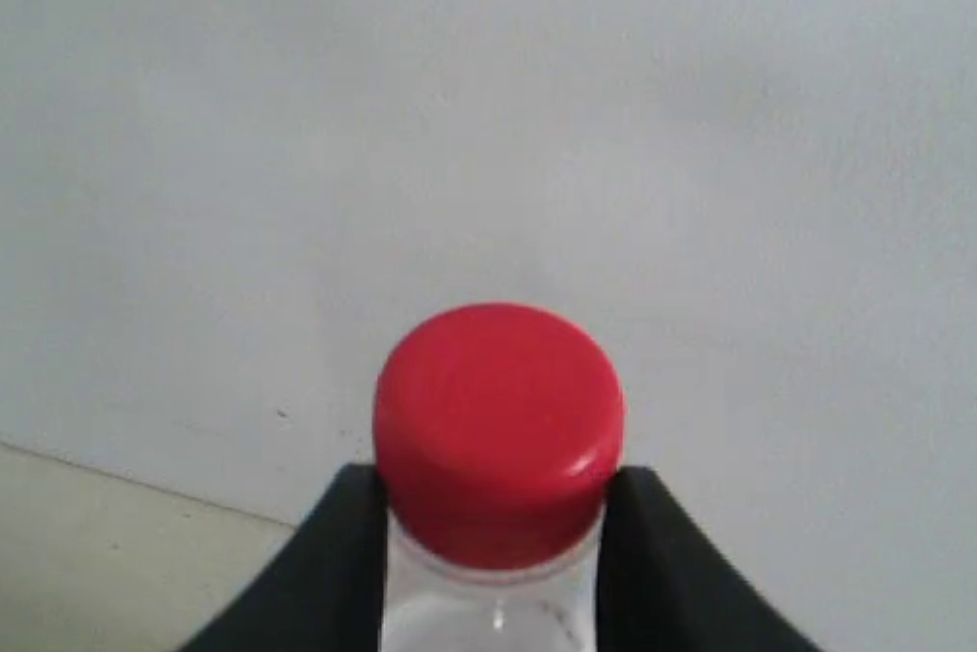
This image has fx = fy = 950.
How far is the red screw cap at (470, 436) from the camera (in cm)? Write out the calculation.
True span ≈ 2.9 cm
Edges: (374, 436), (623, 436)
Span in the image = 623 - 374 = 249 px
Distance = focal length * true span / span in the image = 950 * 2.9 / 249 = 11.1 cm
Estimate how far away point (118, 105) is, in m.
0.251
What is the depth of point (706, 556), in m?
0.096
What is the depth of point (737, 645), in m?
0.079
